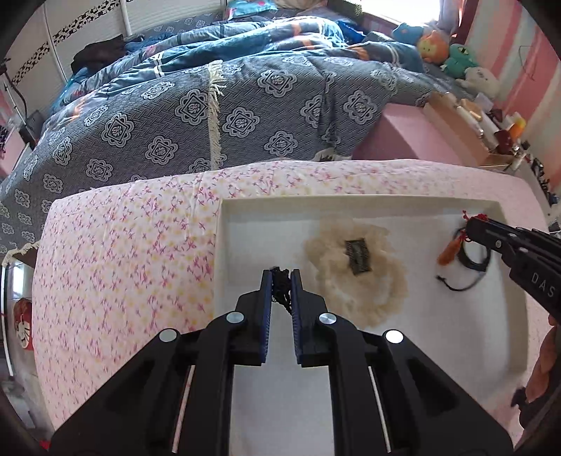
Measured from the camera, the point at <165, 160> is 434 millimeters away.
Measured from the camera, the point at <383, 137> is 444 millimeters away.
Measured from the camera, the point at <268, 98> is 392 millimeters away.
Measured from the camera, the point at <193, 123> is 386 millimeters away.
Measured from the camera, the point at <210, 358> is 55 millimeters away.
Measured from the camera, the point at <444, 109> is 384 millimeters away.
